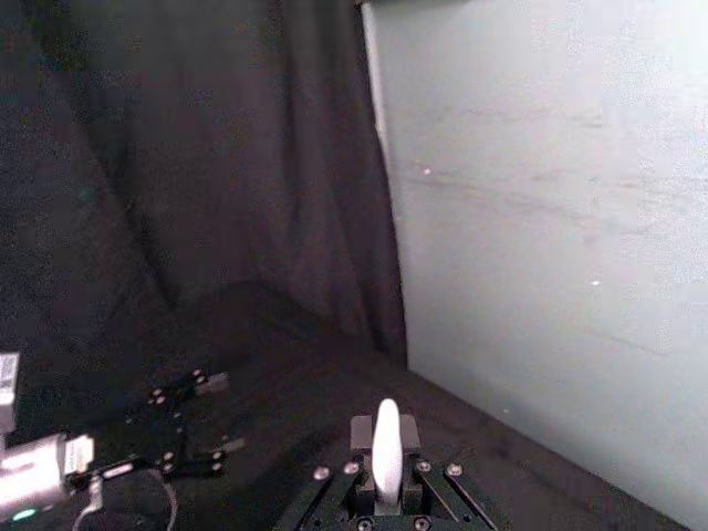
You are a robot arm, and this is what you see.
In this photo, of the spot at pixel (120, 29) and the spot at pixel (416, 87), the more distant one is the spot at pixel (416, 87).
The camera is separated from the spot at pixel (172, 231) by 0.806 metres.
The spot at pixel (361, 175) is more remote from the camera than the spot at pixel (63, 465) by 0.497 metres.
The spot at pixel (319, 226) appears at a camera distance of 0.922 metres.
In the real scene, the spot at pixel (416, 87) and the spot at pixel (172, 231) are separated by 0.516 metres, point to point.
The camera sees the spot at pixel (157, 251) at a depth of 0.804 metres.
